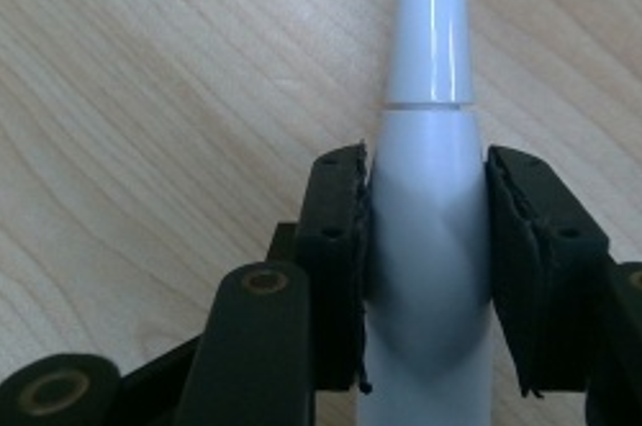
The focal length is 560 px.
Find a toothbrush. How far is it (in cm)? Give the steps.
Pixel: (425, 414)
Edges: (376, 155), (482, 158)
Size in the image = sqrt((482 - 376)^2 + (158 - 155)^2) = 106 px
Physical size: about 1.7 cm
Depth = focal length * physical size / size in the image = 560 * 1.7 / 106 = 9.0 cm
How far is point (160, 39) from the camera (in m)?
0.124
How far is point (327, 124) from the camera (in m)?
0.125
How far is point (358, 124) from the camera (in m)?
0.125
